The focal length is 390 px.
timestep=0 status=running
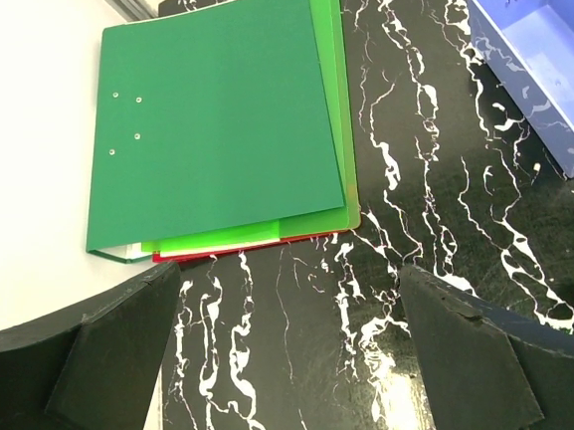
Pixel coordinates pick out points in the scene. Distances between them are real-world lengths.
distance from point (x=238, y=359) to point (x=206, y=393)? Roughly 5.0 cm.
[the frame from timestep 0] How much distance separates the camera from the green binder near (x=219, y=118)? Roughly 44.7 cm.
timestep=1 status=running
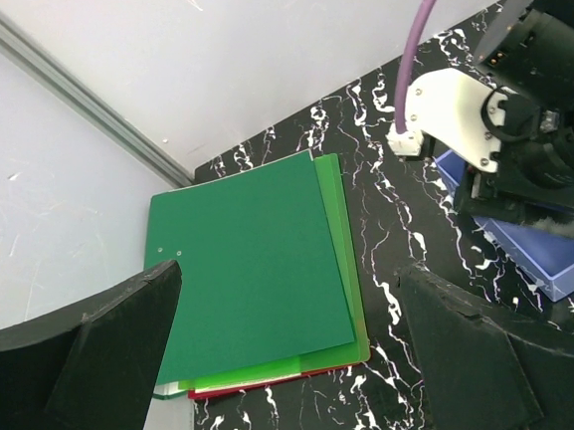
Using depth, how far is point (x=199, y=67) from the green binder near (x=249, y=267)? Roughly 32.7 cm.
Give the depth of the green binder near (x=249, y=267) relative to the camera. Roughly 52.7 cm.
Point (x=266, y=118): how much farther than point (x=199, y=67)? Roughly 10.1 cm.
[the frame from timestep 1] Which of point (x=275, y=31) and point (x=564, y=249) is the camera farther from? Point (x=275, y=31).
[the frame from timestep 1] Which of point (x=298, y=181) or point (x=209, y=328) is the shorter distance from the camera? Point (x=209, y=328).
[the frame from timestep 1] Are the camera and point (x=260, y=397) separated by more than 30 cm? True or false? True.
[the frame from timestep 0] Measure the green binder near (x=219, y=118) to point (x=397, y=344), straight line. Roughly 30.4 cm.
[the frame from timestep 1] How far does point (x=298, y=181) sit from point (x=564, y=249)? Roughly 34.7 cm.
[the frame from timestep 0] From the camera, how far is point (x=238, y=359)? Roughly 38.9 cm.
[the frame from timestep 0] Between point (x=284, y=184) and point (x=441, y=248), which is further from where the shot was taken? Point (x=284, y=184).
